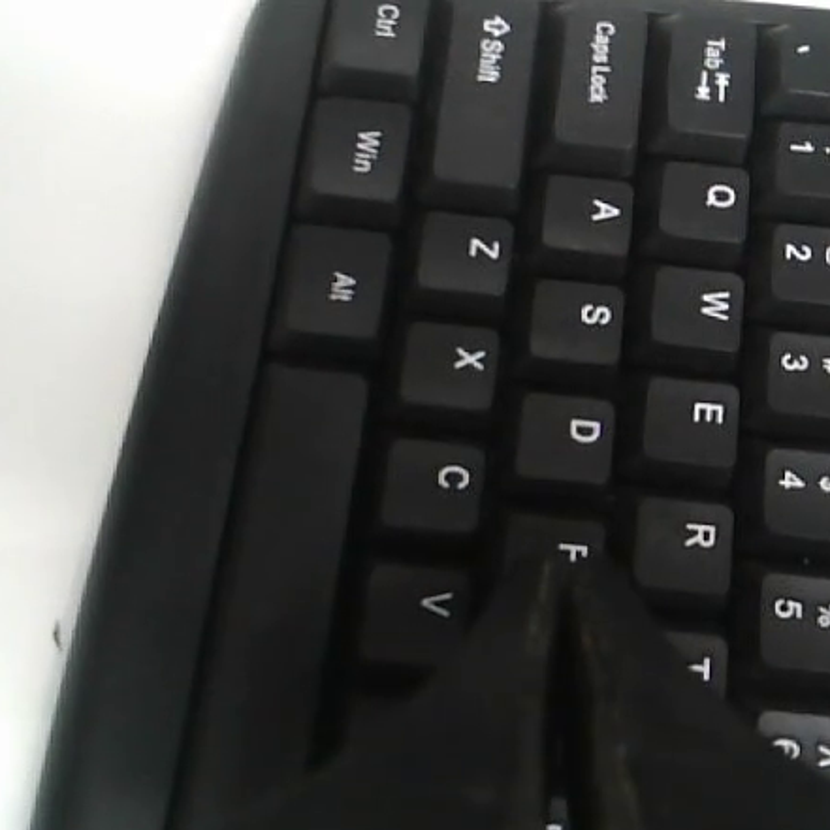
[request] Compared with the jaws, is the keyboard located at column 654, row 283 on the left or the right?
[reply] right
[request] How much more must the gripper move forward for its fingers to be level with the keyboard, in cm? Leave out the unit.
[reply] 4.8
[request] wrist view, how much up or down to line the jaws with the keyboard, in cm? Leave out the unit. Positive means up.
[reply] 4.1
